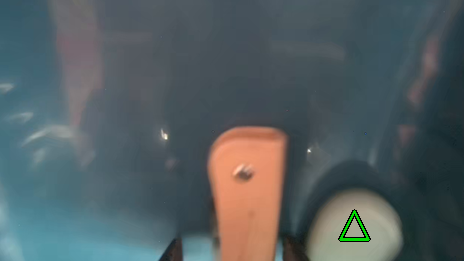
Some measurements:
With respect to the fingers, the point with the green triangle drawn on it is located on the right.
